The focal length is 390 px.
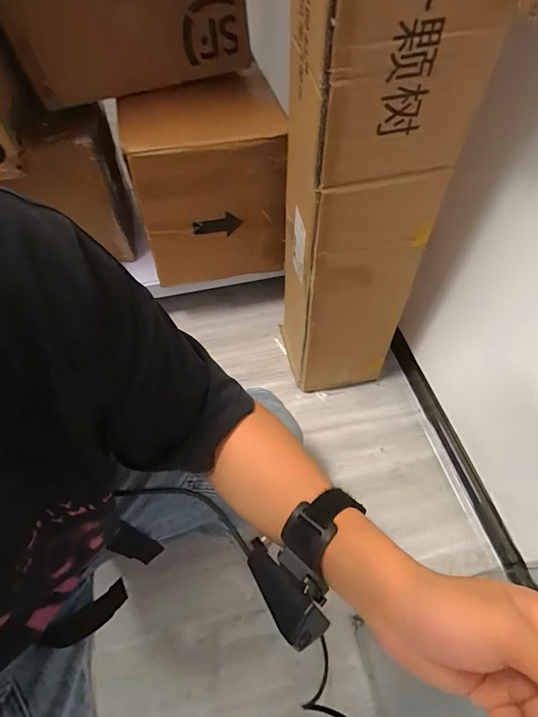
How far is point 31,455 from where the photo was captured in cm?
24.0

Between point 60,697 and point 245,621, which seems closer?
point 60,697

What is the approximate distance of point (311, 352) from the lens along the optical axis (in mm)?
836

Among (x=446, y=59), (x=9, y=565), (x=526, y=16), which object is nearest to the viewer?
(x=9, y=565)

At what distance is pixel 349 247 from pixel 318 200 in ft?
0.353

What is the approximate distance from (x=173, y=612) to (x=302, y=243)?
71.1cm

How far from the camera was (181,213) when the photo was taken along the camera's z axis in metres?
0.774

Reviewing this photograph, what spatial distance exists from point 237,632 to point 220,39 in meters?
1.075

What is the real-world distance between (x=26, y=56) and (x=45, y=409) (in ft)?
2.385

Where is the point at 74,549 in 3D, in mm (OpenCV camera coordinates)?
(-157, 154, 317)

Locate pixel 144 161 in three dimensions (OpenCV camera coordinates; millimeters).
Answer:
(-219, -346, 692)

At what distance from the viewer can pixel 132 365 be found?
0.885ft

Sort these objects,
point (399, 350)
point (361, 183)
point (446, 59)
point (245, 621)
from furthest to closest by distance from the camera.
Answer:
point (399, 350)
point (245, 621)
point (361, 183)
point (446, 59)

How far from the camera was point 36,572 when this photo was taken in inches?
11.47

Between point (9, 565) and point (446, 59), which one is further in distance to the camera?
point (446, 59)

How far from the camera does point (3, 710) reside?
1.178 feet

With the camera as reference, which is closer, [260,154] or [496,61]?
[496,61]

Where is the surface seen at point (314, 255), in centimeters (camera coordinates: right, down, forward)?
(7.2, -16.3, 62.1)

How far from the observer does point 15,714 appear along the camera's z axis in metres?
0.360

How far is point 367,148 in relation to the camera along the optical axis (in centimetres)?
47.9

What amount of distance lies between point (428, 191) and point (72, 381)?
0.519m

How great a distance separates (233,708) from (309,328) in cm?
66.1

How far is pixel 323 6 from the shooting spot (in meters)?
0.383
